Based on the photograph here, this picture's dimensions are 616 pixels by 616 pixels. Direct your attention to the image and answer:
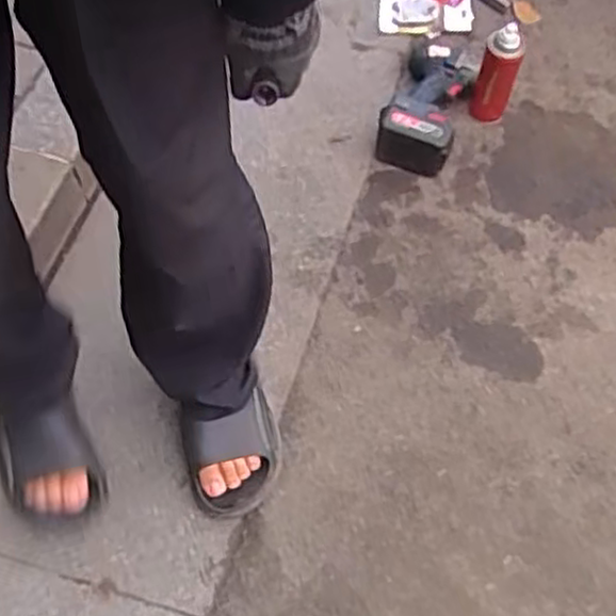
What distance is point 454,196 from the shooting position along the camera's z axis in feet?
4.032

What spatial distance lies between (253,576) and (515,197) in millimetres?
707

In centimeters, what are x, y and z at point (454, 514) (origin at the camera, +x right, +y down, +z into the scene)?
(18.8, 26.4, 97.5)

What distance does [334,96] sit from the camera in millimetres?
1326

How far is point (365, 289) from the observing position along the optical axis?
1.142m

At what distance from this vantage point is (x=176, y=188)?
0.619 meters

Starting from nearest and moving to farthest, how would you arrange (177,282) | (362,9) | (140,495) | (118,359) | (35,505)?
(177,282)
(35,505)
(140,495)
(118,359)
(362,9)

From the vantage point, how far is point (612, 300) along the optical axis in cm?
113.5

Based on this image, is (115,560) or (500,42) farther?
(500,42)

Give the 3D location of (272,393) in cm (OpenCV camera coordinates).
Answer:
(-4.9, 11.9, 106.6)

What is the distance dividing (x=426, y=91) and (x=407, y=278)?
353mm

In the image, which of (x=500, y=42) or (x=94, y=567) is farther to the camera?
(x=500, y=42)

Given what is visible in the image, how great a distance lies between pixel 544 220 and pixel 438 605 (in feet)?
1.999

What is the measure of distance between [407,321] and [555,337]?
214 mm

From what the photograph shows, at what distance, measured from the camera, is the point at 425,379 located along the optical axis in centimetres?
107.0

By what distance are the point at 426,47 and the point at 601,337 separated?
584mm

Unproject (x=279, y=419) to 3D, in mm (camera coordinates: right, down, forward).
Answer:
(-38, 151, 1043)

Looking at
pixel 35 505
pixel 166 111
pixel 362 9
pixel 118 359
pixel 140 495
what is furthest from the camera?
pixel 362 9

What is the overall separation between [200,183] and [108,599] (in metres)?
0.562

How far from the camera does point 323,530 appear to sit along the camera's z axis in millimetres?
967

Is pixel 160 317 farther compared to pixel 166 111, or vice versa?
pixel 160 317

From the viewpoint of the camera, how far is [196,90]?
24.37 inches

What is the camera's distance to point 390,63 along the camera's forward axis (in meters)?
1.368
